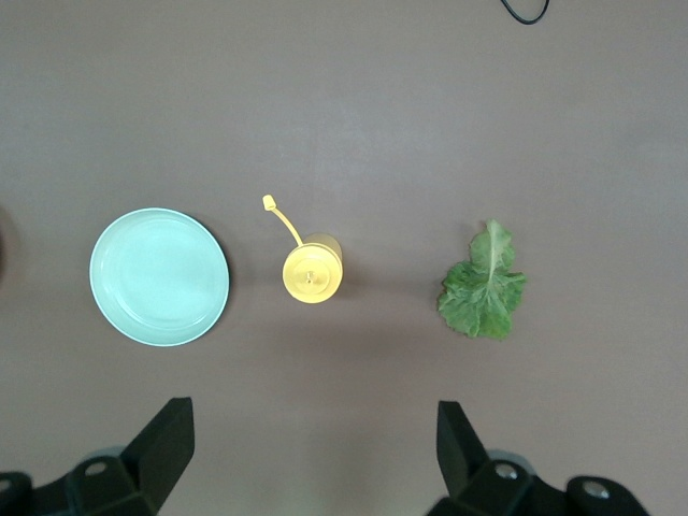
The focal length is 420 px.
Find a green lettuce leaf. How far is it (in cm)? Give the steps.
Pixel: (483, 290)
Edges: (465, 334), (504, 228)
Size in pixels = √((504 - 465)² + (334 - 228)²) = 113 px
Physical size ≈ 16.1 cm
Depth = focal length · physical size / size in pixels = 420 · 16.1 / 113 = 59.8 cm
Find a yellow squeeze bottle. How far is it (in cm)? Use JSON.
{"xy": [312, 270], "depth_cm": 43.2}
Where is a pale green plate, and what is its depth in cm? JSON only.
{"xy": [158, 277], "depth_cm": 60.0}
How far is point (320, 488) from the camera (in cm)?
65.0
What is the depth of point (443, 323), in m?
0.608
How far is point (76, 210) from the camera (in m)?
0.595
